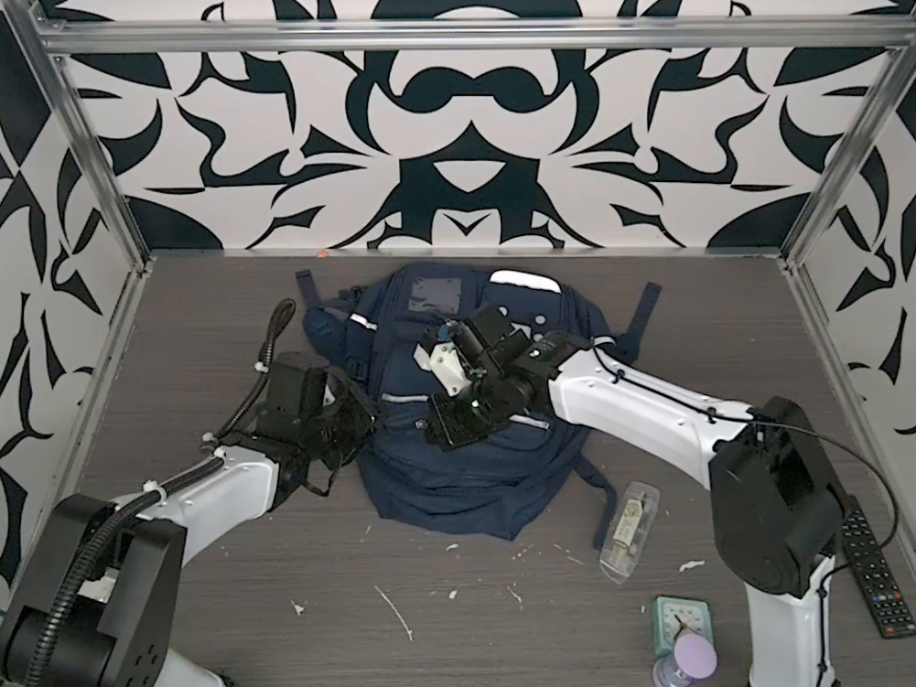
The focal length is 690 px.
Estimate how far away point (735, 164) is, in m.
1.160
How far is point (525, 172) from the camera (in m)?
1.170
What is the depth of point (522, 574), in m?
0.884
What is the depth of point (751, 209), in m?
1.229
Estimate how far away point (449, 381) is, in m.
0.839
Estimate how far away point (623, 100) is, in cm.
106.4
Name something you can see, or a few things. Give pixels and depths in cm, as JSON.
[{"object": "small green square clock", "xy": [674, 617], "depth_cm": 82.7}]
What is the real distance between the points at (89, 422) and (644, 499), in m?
0.838
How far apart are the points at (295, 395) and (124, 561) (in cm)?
28.0
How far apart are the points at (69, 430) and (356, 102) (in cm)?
66.7
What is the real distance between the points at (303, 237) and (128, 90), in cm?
36.2
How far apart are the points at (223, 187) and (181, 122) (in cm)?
12.8
